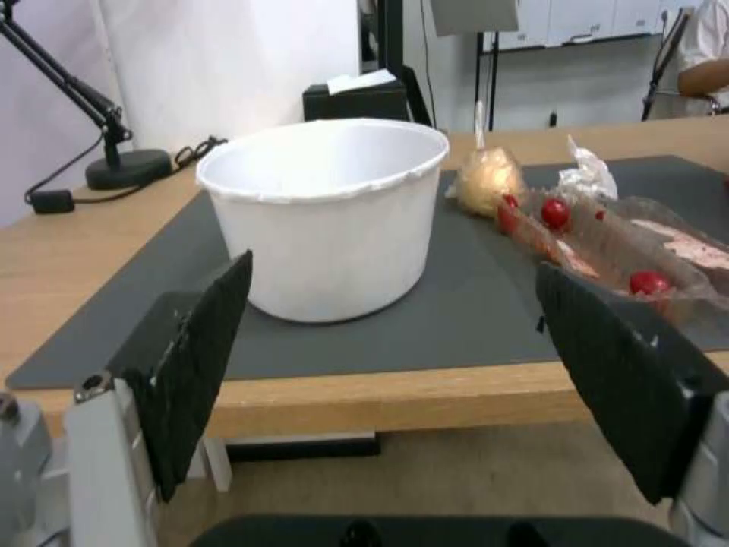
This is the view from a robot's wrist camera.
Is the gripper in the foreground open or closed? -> The gripper is open, with its two dark fingers held apart.
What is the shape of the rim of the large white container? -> The rim of the white container is round.
Which has the larger distance to the camera, the surface at (648,40) or the bowl at pixel (327,217)? -> The more distant is the surface at (648,40).
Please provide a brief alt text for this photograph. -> A robotic gripper faces a wooden table bearing a white container and several clear plastic packages on a dark mat.
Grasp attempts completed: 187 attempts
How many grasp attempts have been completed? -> 187 attempts
